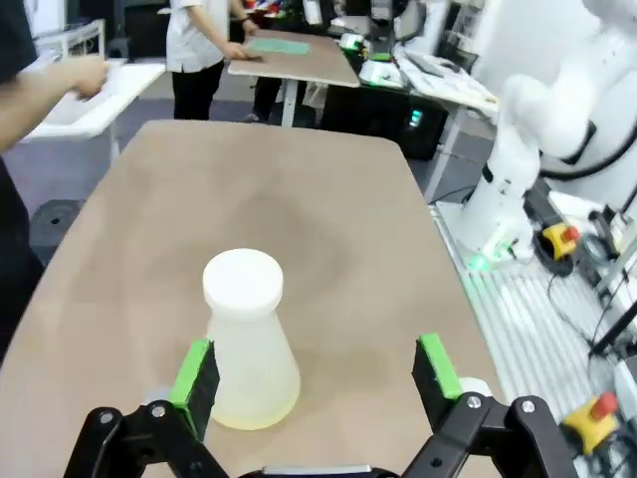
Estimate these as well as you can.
**Need depth of the cap at (242,278) from the camera.**
22.9 centimeters

**Give your best guess for how wide the cap at (242,278) is.**
5.0 centimeters

